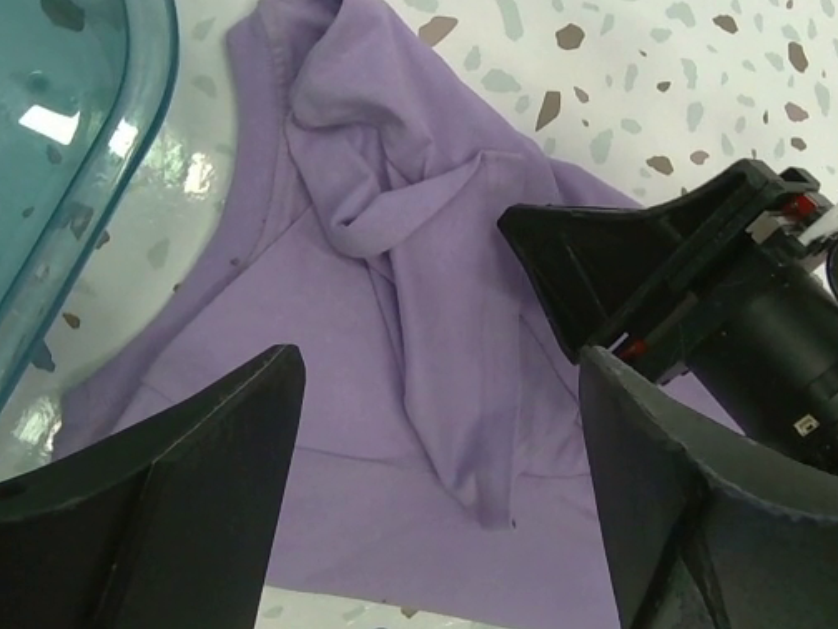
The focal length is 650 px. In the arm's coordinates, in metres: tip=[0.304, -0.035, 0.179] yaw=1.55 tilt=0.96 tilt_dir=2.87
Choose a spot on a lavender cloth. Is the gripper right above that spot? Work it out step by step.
Lavender cloth: pixel (439, 495)
Where the gripper would land: (327, 328)
Offset right in the picture ≈ 0.058 m
Offset up in the picture ≈ -0.083 m
Picture right, in the arm's axes = (cos(yaw), sin(yaw)) = (cos(1.55), sin(1.55)) = (0.021, 1.000)
Picture up, in the arm's axes = (-sin(yaw), cos(yaw)) = (-1.000, 0.021)
Move = offset right × picture right + offset up × picture up = 0.058 × (0.021, 1.000) + (-0.083) × (-1.000, 0.021) = (0.084, 0.056) m
Target = tip + move = (0.304, -0.035) + (0.084, 0.056) = (0.388, 0.021) m
Length of the move = √(0.084² + 0.056²) = 0.101 m
Lined up (within 0.02 m)? 0.101 ≥ 0.02, so no
